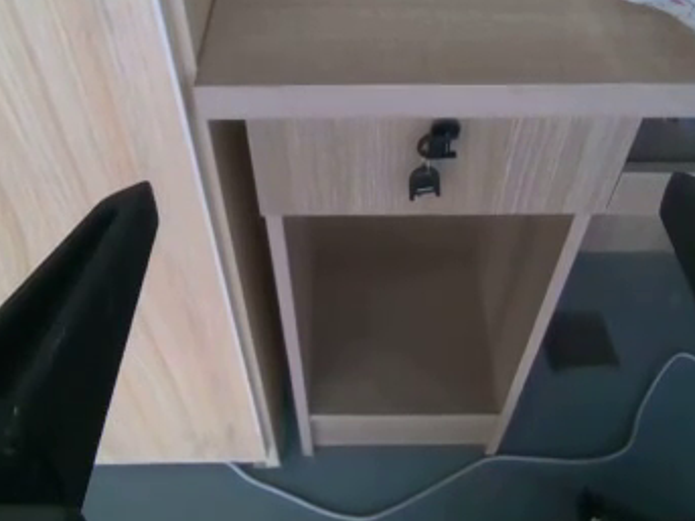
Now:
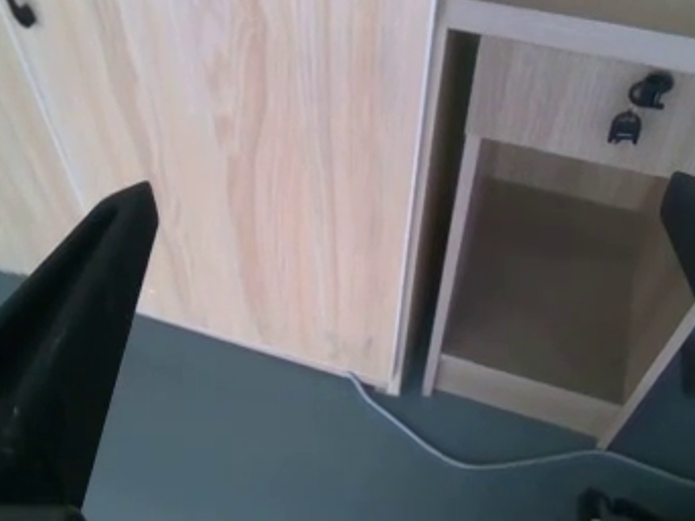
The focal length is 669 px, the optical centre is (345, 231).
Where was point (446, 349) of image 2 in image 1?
[315, 411]
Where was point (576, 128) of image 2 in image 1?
[376, 190]
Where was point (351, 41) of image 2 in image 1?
[99, 153]
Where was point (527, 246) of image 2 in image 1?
[372, 272]
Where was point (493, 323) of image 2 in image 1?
[356, 365]
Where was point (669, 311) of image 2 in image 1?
[520, 312]
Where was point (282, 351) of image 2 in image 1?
[140, 462]
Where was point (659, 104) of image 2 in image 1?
[451, 152]
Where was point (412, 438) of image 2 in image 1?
[304, 507]
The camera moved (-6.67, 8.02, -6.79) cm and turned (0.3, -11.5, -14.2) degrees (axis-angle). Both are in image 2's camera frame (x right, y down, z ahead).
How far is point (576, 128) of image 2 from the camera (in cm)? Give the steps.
Same point in image 1: (376, 190)
Lens distortion: small
With the camera's turn undone = (376, 190) rotated by (-0.3, 11.5, 14.2) degrees = (521, 218)
Shift in y = 218 - 128 = 90 px
Pixels from centre = 218 - 231 = -13 px
Depth = (focal length * move down - pixels from centre * move ahead) / shift = (669 * 8.02 - (-13) * (-6.79)) / 90 = (5365.38 - 88.27) / 90 = 5277.11 / 90 = 58.6 cm
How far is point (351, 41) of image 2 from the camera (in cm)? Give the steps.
Same point in image 1: (99, 153)
Lens distortion: small
With the camera's turn undone = (99, 153) rotated by (-0.3, 11.5, 14.2) degrees = (266, 121)
Shift in x = 266 - 351 = -85 px
Pixels from centre = 266 - 345 = -79 px
Depth = (focal length * move right - pixels from centre * move ahead) / shift = (669 * (-6.67) - (-79) * (-6.79)) / (-85) = (-4462.23 - 536.41) / (-85) = -4998.64 / (-85) = 58.8 cm
